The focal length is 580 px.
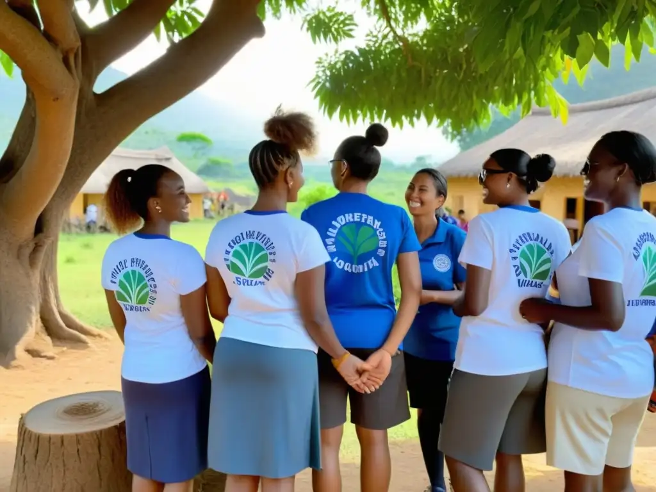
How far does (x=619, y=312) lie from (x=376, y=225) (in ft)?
2.90

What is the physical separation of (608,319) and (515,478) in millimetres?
791

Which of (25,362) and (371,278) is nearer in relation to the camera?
(371,278)

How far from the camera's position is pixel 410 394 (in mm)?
2879

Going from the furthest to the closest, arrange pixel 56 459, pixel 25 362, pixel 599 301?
pixel 25 362 → pixel 56 459 → pixel 599 301

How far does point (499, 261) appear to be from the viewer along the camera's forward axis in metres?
2.11

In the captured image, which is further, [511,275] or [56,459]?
[56,459]

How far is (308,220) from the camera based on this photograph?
2.24 meters

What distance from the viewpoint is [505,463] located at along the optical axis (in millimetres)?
2279

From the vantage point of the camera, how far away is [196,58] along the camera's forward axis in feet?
16.8

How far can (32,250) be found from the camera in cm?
615

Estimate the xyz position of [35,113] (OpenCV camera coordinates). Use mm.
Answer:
(-2813, -1272, 5531)

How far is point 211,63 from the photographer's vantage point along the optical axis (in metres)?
5.16

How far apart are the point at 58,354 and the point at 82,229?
2082cm

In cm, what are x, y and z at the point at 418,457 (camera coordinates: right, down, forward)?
(62, 144, 393)

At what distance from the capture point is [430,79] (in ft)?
15.0

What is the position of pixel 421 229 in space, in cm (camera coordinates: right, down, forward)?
(47, -8, 288)

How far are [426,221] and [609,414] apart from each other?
120 cm

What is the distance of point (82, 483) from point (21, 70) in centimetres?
294

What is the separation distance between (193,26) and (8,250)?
2978 mm

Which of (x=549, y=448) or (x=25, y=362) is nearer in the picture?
(x=549, y=448)

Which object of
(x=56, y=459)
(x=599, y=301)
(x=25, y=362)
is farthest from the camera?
(x=25, y=362)

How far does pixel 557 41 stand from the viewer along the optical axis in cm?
262
